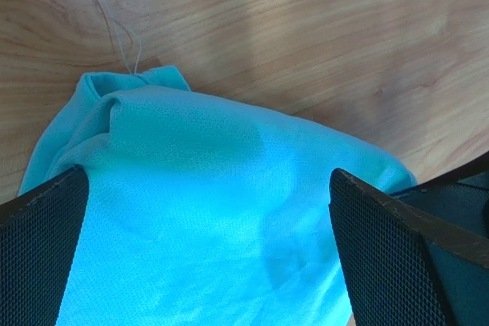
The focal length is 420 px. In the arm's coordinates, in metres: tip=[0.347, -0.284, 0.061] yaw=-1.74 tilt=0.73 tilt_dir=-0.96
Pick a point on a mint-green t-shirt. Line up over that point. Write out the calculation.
Mint-green t-shirt: at (208, 208)
Where the gripper would land: (169, 147)
Error right in the image ≈ 0.022 m
Error up in the image ≈ -0.039 m
Image right, in the arm's axes = (cos(yaw), sin(yaw)) = (cos(-1.74), sin(-1.74)) = (-0.168, -0.986)
Image up, in the arm's axes = (-sin(yaw), cos(yaw)) = (0.986, -0.168)
Move = error right × image right + error up × image up = 0.022 × (-0.168, -0.986) + (-0.039) × (0.986, -0.168) = (-0.042, -0.015) m
New position = tip + move = (0.347, -0.284) + (-0.042, -0.015) = (0.305, -0.299) m
Distance to move = √((-0.042)² + (-0.015)²) = 0.045 m
Lined up to begin with (within 0.02 m)? 0.045 ≥ 0.02, so no
